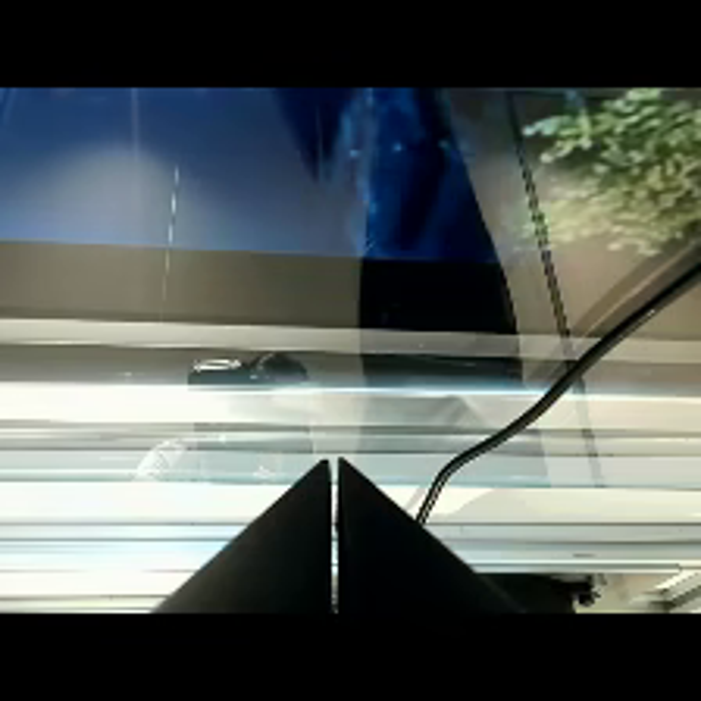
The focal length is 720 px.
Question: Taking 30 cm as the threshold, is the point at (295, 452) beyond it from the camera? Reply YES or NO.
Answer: YES.

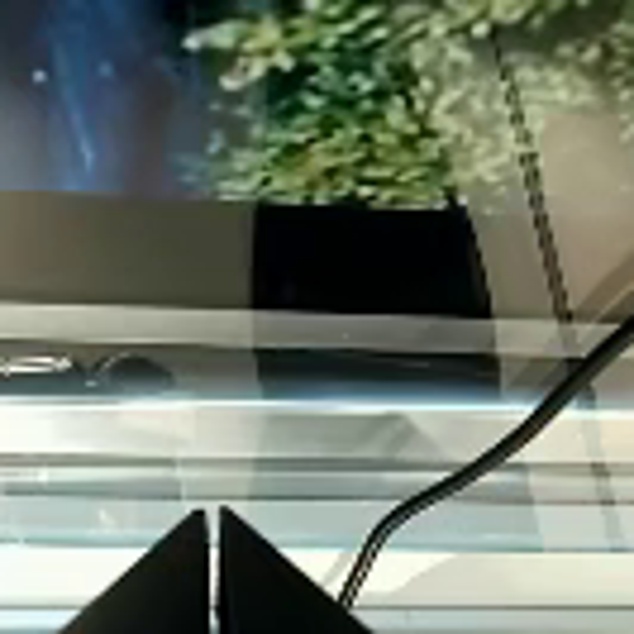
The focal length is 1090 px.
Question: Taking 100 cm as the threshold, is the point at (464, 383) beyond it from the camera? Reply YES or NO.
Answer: NO.

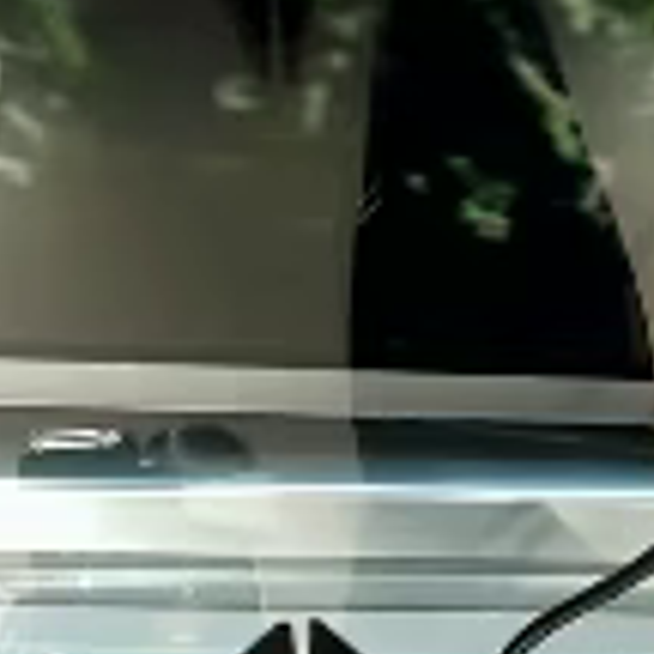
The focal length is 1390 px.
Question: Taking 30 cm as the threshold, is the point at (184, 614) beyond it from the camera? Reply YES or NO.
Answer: YES.

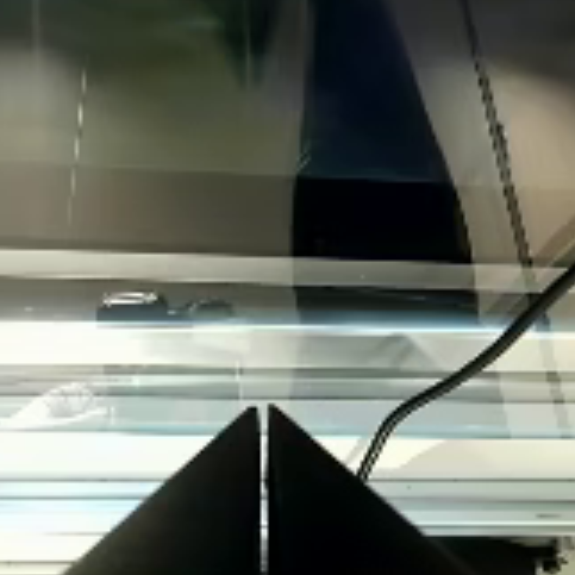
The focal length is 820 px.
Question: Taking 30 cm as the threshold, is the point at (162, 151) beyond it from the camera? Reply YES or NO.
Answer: YES.

